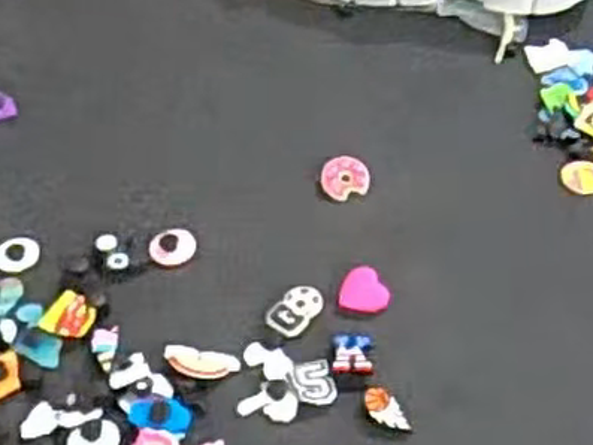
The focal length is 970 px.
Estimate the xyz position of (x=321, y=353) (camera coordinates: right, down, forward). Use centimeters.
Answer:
(1.3, 6.8, 51.0)

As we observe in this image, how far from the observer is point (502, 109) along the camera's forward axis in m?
0.64

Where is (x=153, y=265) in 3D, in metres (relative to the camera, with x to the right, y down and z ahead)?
(-0.083, 0.024, 0.568)

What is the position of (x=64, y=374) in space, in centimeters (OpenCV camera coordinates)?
(-12.0, 7.8, 51.6)

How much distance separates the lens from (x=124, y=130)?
0.66 m

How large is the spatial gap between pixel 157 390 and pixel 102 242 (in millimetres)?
111

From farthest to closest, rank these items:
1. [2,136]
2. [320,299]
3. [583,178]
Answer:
[2,136]
[583,178]
[320,299]

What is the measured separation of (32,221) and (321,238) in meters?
0.17

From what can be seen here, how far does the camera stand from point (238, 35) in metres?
0.73

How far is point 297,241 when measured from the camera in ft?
1.87

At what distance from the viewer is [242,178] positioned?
62.4 centimetres

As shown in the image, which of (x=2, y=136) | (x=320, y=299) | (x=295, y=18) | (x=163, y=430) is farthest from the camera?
(x=295, y=18)

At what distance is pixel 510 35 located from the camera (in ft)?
2.27

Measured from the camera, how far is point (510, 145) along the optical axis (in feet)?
2.03

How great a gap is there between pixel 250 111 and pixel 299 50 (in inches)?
2.98

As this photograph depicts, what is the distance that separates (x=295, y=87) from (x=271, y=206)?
123 millimetres

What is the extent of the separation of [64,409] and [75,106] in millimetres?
251

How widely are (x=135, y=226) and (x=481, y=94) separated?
249 mm

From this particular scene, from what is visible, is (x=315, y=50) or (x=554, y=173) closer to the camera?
(x=554, y=173)

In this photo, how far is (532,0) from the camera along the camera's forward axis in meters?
0.69

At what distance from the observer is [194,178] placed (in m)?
0.63

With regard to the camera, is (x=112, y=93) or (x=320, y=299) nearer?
(x=320, y=299)

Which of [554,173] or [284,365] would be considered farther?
[554,173]
